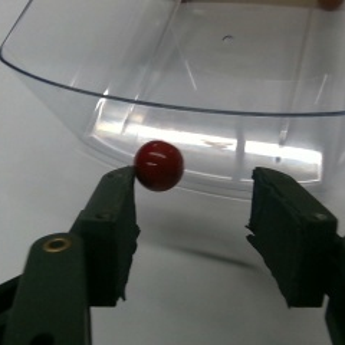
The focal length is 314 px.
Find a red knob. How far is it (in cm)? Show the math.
Location: (160, 165)
Edges: (158, 140), (158, 192)
Size in the image = 192 - 140 = 52 px
Physical size ~ 1.5 cm
Distance = focal length * physical size / size in the image = 314 * 1.5 / 52 = 9.1 cm
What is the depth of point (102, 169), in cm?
15.1
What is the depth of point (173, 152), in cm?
9.3
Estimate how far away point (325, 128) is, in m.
0.14
